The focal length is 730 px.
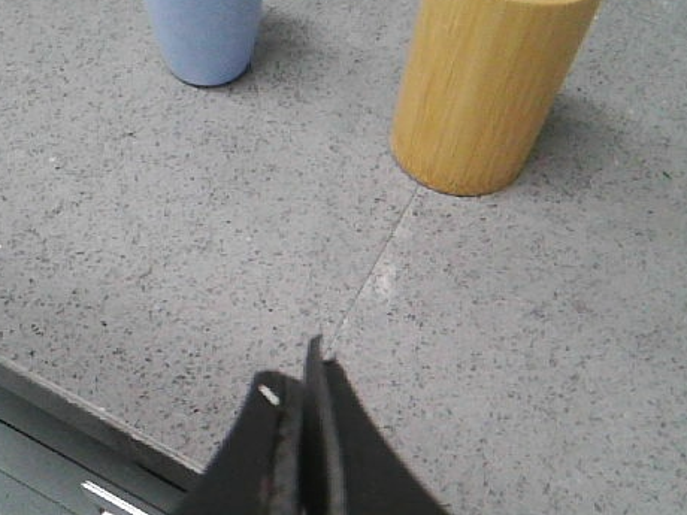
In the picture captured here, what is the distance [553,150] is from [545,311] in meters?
0.116

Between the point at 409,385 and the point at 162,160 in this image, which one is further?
the point at 162,160

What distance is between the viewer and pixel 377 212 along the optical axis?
41.0 centimetres

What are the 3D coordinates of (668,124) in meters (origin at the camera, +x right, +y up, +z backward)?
(0.200, 0.083, -0.473)

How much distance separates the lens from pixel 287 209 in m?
0.404

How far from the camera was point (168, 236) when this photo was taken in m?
0.387

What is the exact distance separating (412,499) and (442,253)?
32.4 cm

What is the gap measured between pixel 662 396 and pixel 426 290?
118mm

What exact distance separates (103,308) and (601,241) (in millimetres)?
266

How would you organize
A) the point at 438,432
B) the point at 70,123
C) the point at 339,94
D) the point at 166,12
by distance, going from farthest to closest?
the point at 339,94
the point at 70,123
the point at 166,12
the point at 438,432

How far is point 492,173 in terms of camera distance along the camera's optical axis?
16.11 inches

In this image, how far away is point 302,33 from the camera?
494 mm

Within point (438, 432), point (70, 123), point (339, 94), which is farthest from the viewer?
point (339, 94)

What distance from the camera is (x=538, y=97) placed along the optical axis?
0.366m

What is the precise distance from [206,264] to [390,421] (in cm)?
12.2

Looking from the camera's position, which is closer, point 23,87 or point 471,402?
point 471,402

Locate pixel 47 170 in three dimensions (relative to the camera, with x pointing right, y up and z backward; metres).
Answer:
(-0.167, 0.049, -0.404)

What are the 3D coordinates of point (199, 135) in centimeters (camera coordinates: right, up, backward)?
(-8.6, 7.3, -43.0)

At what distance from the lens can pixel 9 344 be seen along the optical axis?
34.1cm

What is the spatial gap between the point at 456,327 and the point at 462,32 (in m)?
0.142

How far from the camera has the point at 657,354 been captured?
37.6cm

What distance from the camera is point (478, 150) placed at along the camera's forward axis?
391mm

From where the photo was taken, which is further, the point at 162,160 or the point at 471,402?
the point at 162,160
